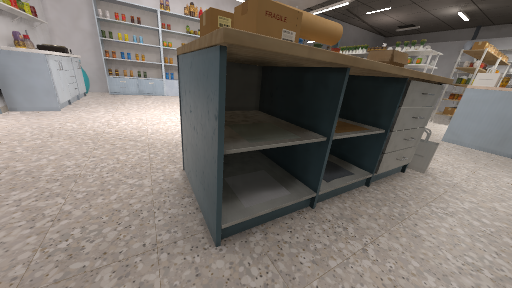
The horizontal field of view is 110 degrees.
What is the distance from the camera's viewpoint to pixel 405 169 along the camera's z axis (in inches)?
68.37

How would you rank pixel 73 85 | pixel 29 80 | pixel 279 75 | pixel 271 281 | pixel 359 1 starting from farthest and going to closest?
pixel 359 1 → pixel 73 85 → pixel 29 80 → pixel 279 75 → pixel 271 281

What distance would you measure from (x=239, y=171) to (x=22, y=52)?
3320mm

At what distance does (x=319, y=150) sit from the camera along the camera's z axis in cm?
103.9

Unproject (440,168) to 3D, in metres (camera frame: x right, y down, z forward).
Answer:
(1.968, 0.261, 1.943)

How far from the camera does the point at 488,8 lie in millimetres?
7444

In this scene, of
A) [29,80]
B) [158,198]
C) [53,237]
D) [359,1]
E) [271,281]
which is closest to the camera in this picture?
[271,281]

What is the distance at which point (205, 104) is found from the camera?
0.732 metres

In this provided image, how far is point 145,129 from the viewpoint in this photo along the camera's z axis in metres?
2.250

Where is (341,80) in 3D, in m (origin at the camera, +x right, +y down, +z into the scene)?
(0.413, -0.307, 0.880)

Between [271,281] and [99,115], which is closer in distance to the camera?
[271,281]

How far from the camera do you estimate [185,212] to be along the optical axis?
101.2 cm

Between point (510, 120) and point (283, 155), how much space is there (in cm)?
347.7

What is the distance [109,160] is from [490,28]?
52.803ft

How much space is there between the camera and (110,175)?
1.275 metres

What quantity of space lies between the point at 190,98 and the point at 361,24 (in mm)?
13794

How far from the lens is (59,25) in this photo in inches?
151.88

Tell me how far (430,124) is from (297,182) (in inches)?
211.57

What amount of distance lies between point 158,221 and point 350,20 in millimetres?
13398

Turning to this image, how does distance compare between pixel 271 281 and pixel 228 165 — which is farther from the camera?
pixel 228 165

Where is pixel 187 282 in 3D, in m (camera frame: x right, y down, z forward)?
(-0.256, 0.518, 0.681)

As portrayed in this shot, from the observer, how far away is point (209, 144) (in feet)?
2.433
